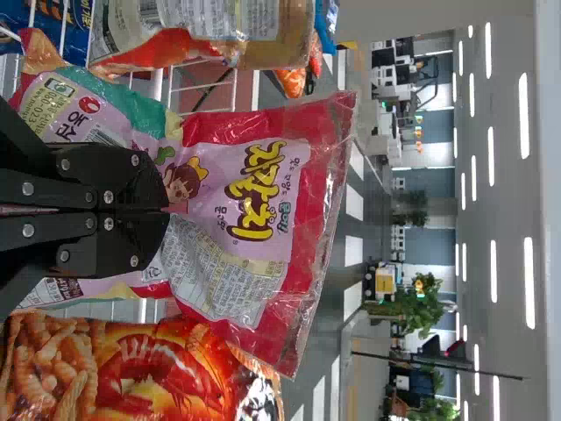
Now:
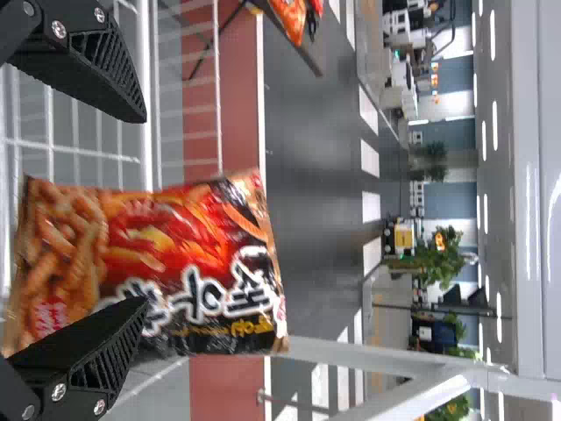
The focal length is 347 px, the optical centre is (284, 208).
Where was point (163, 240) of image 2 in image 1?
[162, 398]
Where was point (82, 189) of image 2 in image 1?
[73, 323]
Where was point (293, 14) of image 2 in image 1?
[294, 79]
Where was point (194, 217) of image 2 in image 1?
[197, 362]
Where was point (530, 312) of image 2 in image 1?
out of view
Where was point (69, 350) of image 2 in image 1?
on the gripper
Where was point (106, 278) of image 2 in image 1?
out of view
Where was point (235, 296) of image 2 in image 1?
out of view
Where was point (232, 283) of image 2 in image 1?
out of view
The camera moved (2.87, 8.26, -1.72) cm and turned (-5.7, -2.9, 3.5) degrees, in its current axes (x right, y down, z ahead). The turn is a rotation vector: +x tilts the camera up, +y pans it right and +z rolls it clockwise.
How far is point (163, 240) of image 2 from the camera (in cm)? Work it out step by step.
In image 1: (162, 398)
Lens distortion: small
Without the rotation = (162, 398) rotated by (5.7, 2.9, -3.5) degrees = (197, 359)
Shift in y = 359 − 240 = 119 px
Pixels from centre = 359 − 208 = 151 px
Depth = (focal length × move down − pixels from centre × move ahead) / shift = (347 × 8.26 − 151 × (-1.72)) / 119 = (2866.22 − (-259.72)) / 119 = 3125.94 / 119 = 26.3 cm
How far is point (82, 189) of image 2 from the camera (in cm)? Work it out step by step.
In image 1: (73, 323)
Lens distortion: small
Without the rotation = (73, 323) rotated by (5.7, 2.9, -3.5) degrees = (108, 295)
Shift in y = 295 − 189 = 106 px
Pixels from centre = 295 − 208 = 87 px
Depth = (focal length × move down − pixels from centre × move ahead) / shift = (347 × 8.26 − 87 × (-1.72)) / 106 = (2866.22 − (-149.64)) / 106 = 3015.86 / 106 = 28.5 cm
